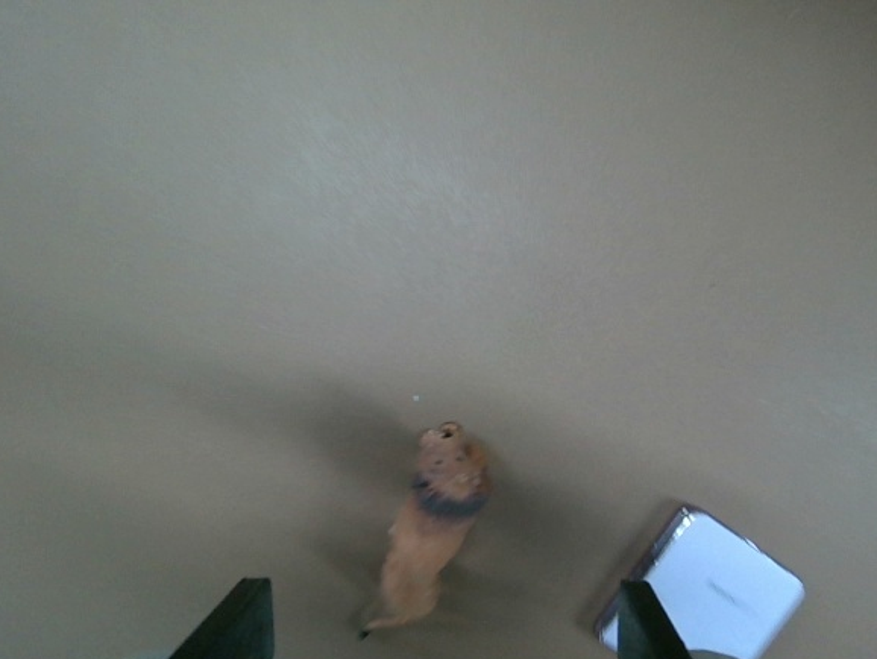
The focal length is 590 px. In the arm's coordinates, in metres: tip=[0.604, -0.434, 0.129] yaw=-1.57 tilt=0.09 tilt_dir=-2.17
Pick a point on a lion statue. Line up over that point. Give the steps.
Lion statue: pixel (434, 524)
Going straight down, the gripper lands at: (444, 489)
Offset right in the image: about -0.005 m
Offset up in the image: about -0.017 m
Image right, in the arm's axes = (cos(yaw), sin(yaw)) = (cos(-1.57), sin(-1.57)) = (0.001, -1.000)
Image up, in the arm's axes = (-sin(yaw), cos(yaw)) = (1.000, 0.001)
Move = offset right * image right + offset up * image up = -0.005 * (0.001, -1.000) + (-0.017) * (1.000, 0.001) = (-0.017, 0.005) m
Goal = tip + move = (0.604, -0.434) + (-0.017, 0.005) = (0.587, -0.429) m
Length of the move = sqrt((-0.017)^2 + 0.005^2) = 0.018 m
Lined up before moving (within 0.02 m)? 0.018 < 0.02, so yes
